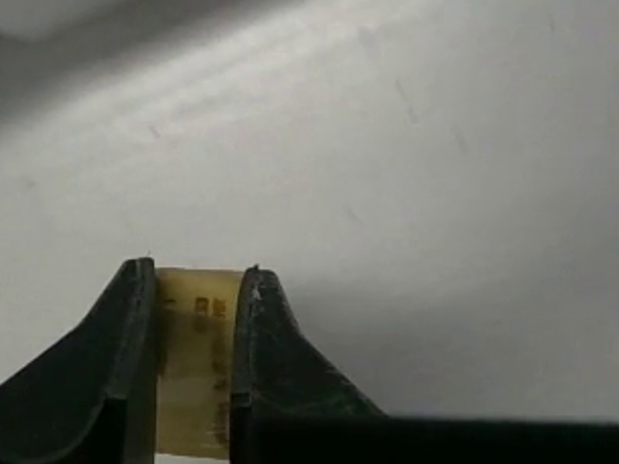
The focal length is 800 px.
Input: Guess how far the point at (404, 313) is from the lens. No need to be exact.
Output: Approx. 21 centimetres.
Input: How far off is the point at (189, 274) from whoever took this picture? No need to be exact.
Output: Approx. 14 centimetres.
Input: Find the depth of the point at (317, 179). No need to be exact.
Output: Approx. 21 centimetres.
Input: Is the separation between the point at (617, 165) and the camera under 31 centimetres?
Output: Yes.
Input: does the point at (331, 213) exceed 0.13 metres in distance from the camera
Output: Yes.
